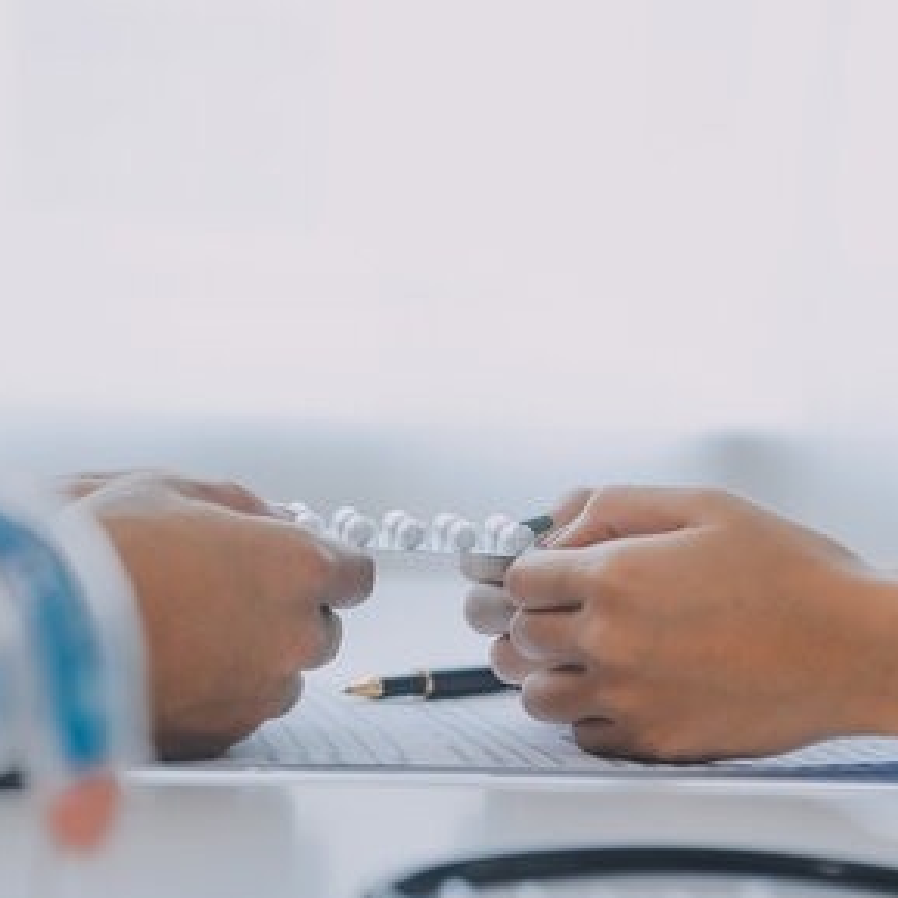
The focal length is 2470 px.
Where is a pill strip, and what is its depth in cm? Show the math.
Pixel: (414, 532)
Edge pixels: (274, 511), (536, 539)
Span in the image = sqrt((536 - 274)^2 + (539 - 511)^2) = 263 px
Actual span: about 8.1 cm
Depth = focal length * actual span / span in the image = 2470 * 8.1 / 263 = 76.1 cm
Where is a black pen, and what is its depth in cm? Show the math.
Pixel: (433, 685)
Edge pixels: (346, 691), (514, 685)
Span in the image = sqrt((514 - 346)^2 + (691 - 685)^2) = 168 px
Actual span: about 5.7 cm
Depth = focal length * actual span / span in the image = 2470 * 5.7 / 168 = 83.8 cm
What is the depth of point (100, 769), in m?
0.429
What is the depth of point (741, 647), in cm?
72.0
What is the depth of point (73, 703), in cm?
42.7
